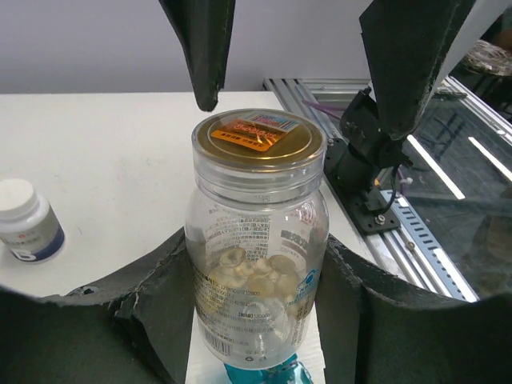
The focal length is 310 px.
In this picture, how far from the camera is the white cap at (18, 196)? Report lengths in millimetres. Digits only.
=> 281
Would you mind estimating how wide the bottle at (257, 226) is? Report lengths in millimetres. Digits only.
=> 48
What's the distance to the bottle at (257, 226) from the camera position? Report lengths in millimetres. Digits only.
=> 88
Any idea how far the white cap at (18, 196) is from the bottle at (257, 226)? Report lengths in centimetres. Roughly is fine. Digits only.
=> 29
